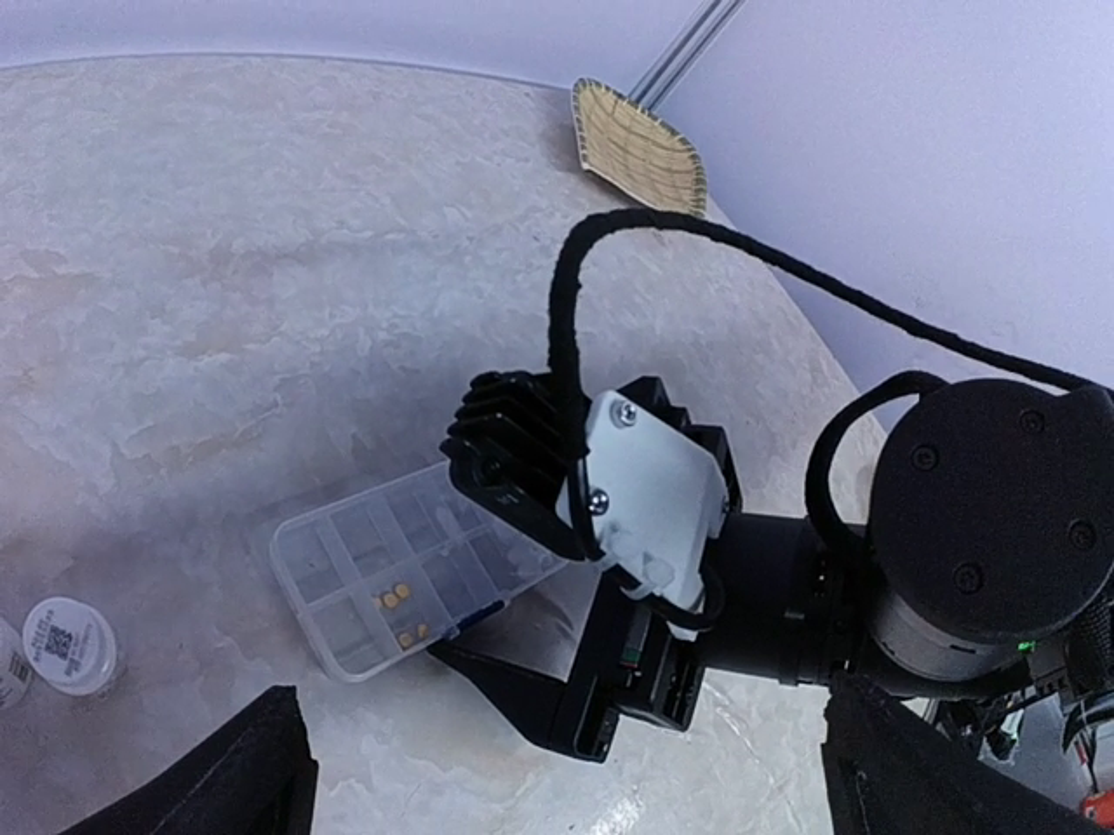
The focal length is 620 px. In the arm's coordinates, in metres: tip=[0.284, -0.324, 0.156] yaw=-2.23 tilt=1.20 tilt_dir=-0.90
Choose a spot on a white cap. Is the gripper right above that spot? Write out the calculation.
White cap: pixel (67, 635)
Spot straight below the gripper: (356, 772)
Offset right in the image ~ -0.104 m
Offset up in the image ~ 0.015 m
Image right, in the arm's axes = (cos(yaw), sin(yaw)) = (cos(-2.23), sin(-2.23)) = (-0.612, -0.790)
Image up, in the arm's axes = (-sin(yaw), cos(yaw)) = (0.790, -0.612)
Move = offset right * image right + offset up * image up = -0.104 * (-0.612, -0.790) + 0.015 * (0.790, -0.612) = (0.075, 0.073) m
Goal = tip + move = (0.284, -0.324) + (0.075, 0.073) = (0.359, -0.251) m
Distance to move = sqrt(0.075**2 + 0.073**2) = 0.105 m
Lined up (within 0.02 m)? 0.105 >= 0.02, so no
